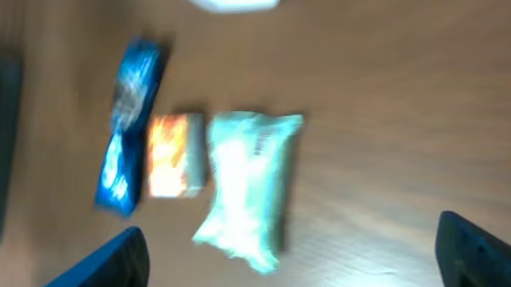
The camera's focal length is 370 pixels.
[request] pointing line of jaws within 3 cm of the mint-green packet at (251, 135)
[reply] No.
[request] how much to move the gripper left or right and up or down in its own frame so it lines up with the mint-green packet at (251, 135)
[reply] Left 0.026 m; down 0.070 m.
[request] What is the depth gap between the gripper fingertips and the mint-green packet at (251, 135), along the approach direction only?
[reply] About 0.198 m.
